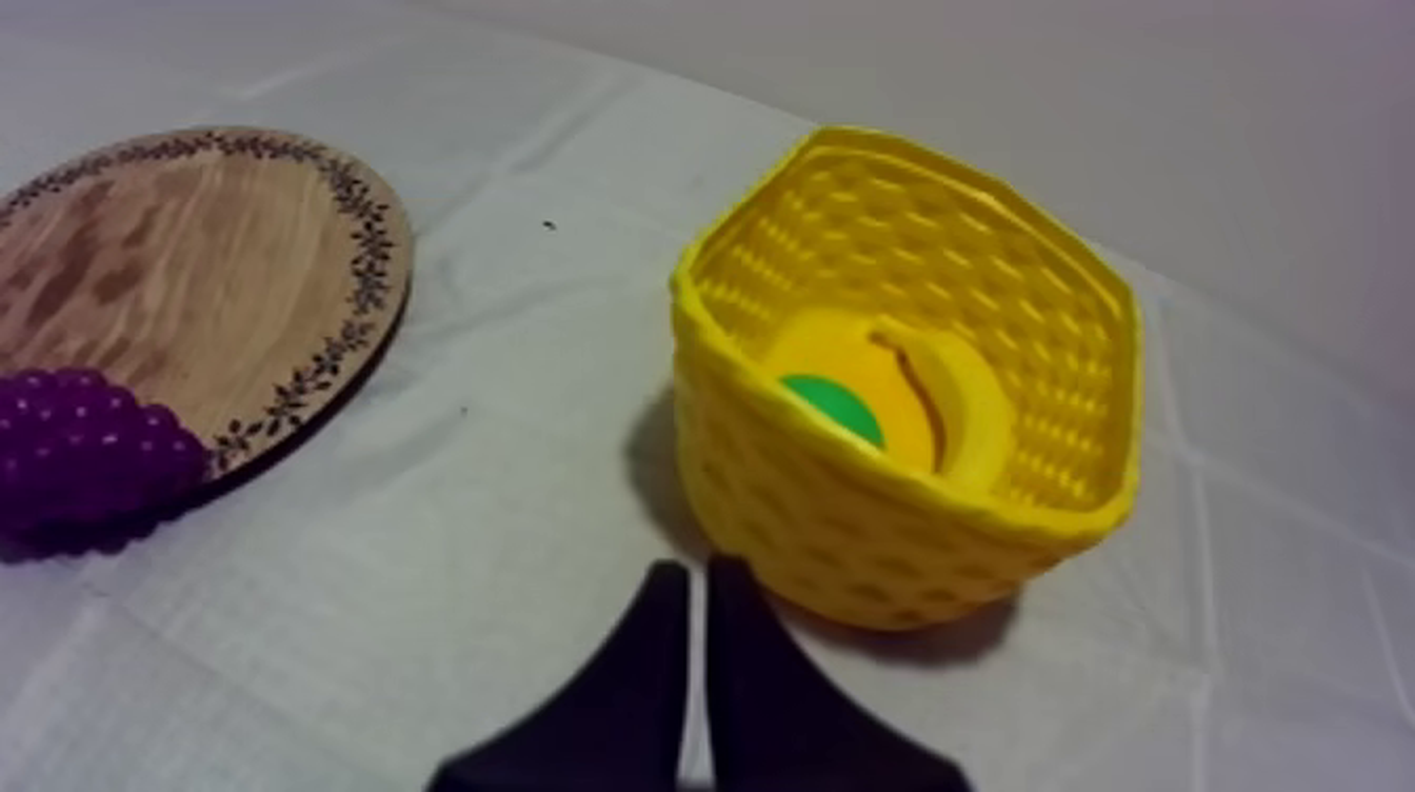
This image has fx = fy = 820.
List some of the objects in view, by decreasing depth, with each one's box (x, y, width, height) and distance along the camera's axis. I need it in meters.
yellow basket: [672, 128, 469, 502], 0.398 m
green ball: [781, 375, 103, 74], 0.385 m
round wooden board: [0, 128, 413, 350], 0.352 m
purple grape bunch: [0, 369, 206, 168], 0.216 m

